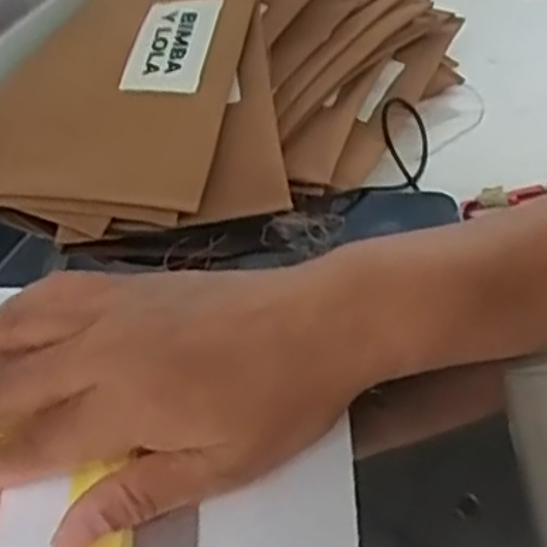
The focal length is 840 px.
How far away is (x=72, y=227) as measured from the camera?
40.2cm

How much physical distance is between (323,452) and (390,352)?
4.7cm

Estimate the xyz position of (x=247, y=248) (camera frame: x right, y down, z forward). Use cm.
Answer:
(-1.3, -1.2, 41.2)

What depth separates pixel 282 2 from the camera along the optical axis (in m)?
0.45

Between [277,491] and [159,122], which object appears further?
[159,122]

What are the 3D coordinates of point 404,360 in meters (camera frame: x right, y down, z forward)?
(0.050, 0.033, 0.319)

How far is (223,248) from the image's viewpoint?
411mm

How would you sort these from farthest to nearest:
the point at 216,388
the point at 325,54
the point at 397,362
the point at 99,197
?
1. the point at 325,54
2. the point at 99,197
3. the point at 397,362
4. the point at 216,388

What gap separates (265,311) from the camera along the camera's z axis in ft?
0.99

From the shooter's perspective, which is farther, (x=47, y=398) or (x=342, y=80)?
(x=342, y=80)

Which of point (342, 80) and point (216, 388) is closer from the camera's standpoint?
point (216, 388)

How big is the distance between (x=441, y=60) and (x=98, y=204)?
0.24 m

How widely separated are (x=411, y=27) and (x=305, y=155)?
12.2 cm

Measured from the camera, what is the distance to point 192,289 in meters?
0.32

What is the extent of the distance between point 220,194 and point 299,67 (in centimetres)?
10.0

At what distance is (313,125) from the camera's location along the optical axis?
444 mm

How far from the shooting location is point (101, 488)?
0.29 metres

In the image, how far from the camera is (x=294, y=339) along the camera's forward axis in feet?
0.99

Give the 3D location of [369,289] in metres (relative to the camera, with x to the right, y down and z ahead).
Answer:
(0.036, 0.006, 0.314)

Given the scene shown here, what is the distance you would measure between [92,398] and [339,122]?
225 mm

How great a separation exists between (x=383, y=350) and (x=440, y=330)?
23mm

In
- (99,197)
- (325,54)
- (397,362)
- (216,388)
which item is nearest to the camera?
(216,388)

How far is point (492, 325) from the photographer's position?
1.056 feet
